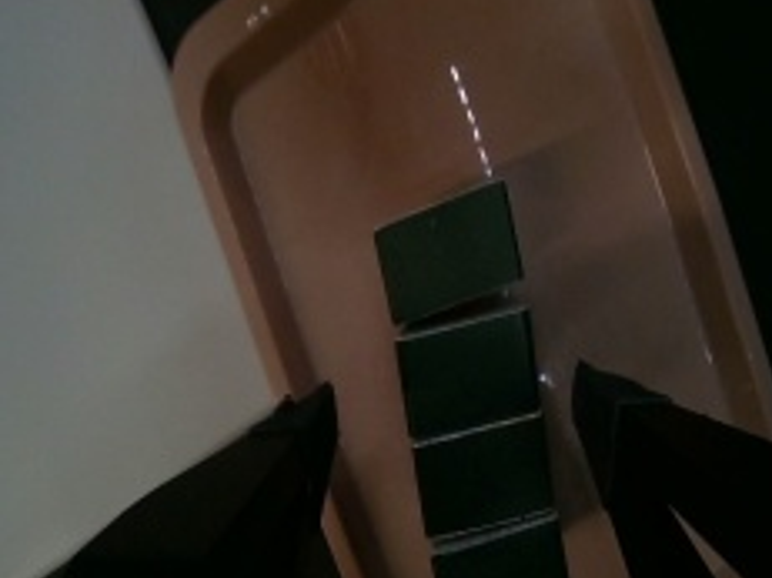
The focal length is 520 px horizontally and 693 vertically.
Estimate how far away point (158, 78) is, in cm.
17.5
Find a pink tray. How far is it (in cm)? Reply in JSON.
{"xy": [302, 115], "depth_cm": 17.7}
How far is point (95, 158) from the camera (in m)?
0.176
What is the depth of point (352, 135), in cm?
17.7
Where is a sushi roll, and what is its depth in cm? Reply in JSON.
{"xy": [466, 415], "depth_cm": 14.8}
